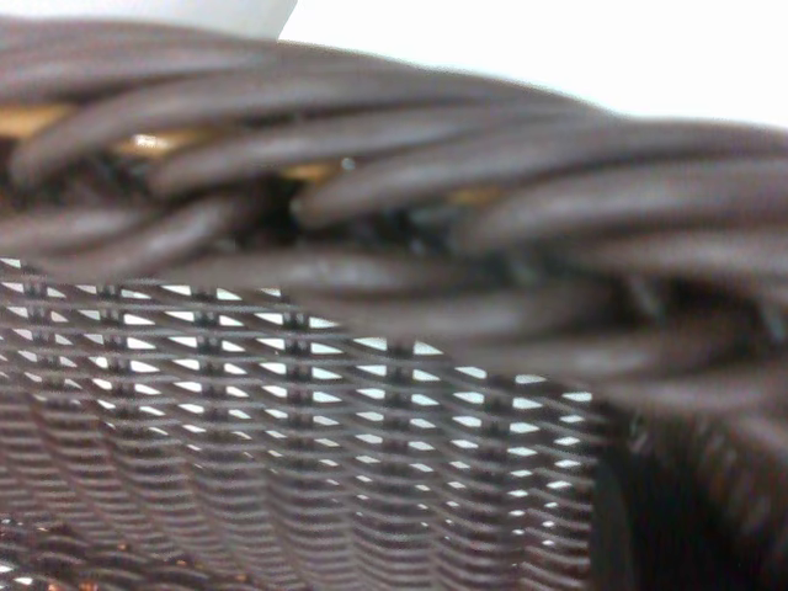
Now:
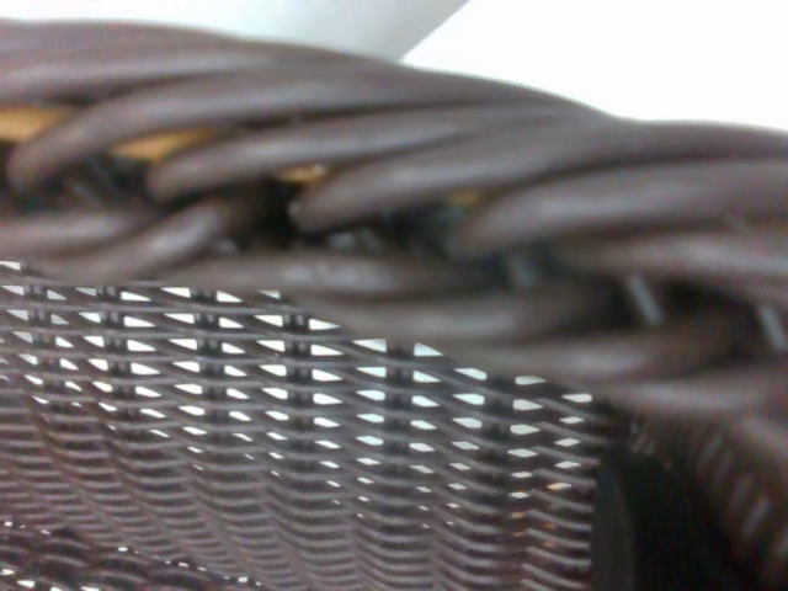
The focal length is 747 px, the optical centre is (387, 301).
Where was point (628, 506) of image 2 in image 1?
on the gripper
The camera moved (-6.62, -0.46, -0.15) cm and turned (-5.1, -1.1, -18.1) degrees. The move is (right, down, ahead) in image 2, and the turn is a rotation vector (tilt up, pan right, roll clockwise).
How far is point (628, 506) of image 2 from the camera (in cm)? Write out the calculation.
In image 1: it moves with the camera, so can't triangulate
Depth by eye ≈ 10.5 cm
